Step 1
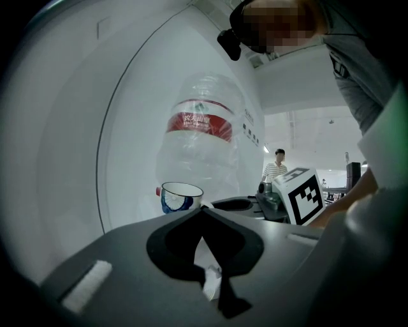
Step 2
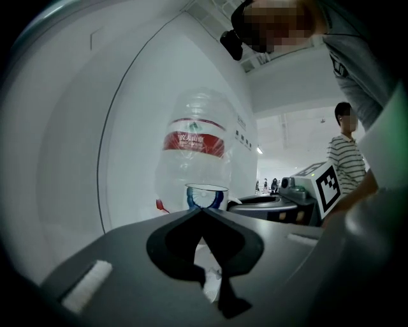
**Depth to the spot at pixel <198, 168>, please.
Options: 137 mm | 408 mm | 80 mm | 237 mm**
237 mm

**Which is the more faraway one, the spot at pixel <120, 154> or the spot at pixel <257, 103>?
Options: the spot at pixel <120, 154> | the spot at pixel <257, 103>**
the spot at pixel <257, 103>

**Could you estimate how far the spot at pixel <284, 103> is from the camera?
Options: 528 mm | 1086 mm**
1086 mm

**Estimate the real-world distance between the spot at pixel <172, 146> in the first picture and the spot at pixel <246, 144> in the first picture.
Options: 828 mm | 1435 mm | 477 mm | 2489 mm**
828 mm

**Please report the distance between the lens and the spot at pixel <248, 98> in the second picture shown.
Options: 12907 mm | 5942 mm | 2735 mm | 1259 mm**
1259 mm

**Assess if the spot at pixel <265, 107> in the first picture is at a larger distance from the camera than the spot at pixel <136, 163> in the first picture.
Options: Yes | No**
Yes

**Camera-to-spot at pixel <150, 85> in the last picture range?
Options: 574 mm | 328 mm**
328 mm

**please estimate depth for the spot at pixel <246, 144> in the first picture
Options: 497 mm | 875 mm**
875 mm

